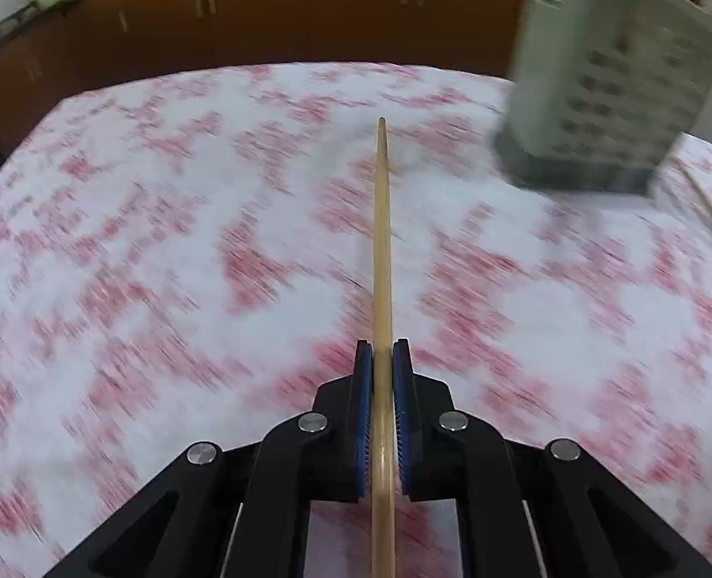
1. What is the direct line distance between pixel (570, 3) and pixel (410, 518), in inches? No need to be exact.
8 in
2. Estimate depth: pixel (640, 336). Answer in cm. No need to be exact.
13 cm
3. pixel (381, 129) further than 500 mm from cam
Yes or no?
No
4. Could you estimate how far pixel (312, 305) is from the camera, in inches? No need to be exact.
6 in
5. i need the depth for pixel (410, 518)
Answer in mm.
101 mm
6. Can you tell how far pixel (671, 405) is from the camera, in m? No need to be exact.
0.11 m
